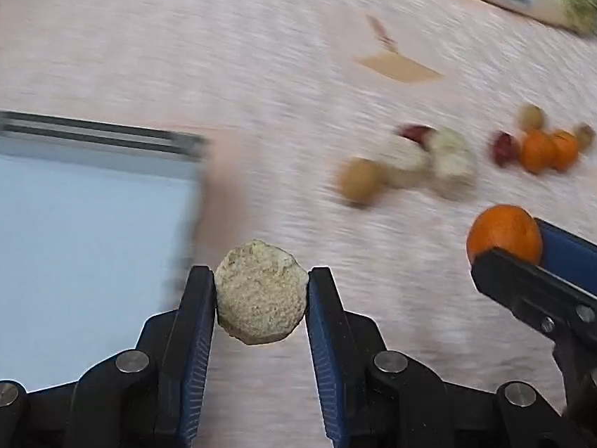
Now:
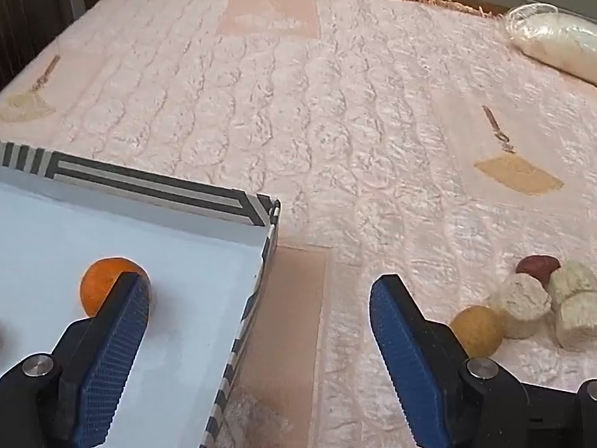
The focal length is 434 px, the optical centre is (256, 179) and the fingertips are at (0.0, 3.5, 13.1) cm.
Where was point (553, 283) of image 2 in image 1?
[428, 142]
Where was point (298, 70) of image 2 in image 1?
out of view
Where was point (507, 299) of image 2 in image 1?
[387, 154]
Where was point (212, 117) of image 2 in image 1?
[131, 38]
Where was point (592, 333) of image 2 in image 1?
[467, 182]
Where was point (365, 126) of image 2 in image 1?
[264, 35]
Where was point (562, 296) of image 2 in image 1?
[436, 152]
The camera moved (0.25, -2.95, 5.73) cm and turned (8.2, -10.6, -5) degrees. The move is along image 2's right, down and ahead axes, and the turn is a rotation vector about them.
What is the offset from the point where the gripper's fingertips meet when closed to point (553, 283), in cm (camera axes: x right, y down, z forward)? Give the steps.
In image 1: (428, 142)
Lens distortion: too large to triangulate
Estimated depth ≈ 18.7 cm
Right of the camera ≈ 15.8 cm
Down from the camera ≈ 5.5 cm
Offset = (right, down, depth) − fingertips = (15.8, 5.5, 18.7) − (0.0, 3.5, 13.1) = (15.8, 2.0, 5.6) cm
Is that point where the fingertips would close? no
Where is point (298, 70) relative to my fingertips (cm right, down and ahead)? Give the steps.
In image 1: out of view, so can't triangulate
Estimated depth ≈ 35.6 cm
Right of the camera ≈ 3.5 cm
Down from the camera ≈ -9.1 cm
Offset = (right, down, depth) − fingertips = (3.5, -9.1, 35.6) − (0.0, 3.5, 13.1) = (3.5, -12.6, 22.5) cm
Is that point where the fingertips would close? no
